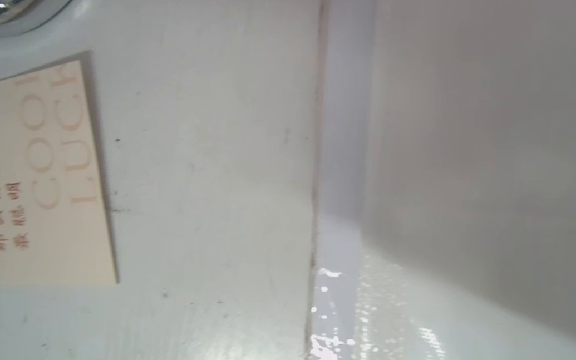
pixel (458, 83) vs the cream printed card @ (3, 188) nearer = pixel (458, 83)
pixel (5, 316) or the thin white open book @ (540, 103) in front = the thin white open book @ (540, 103)
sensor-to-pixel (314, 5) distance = 5.9 in
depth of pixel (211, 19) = 6.5 in
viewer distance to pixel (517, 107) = 5.2 in
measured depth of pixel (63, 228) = 7.7 in
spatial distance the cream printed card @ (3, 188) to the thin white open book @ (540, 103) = 10.2 in
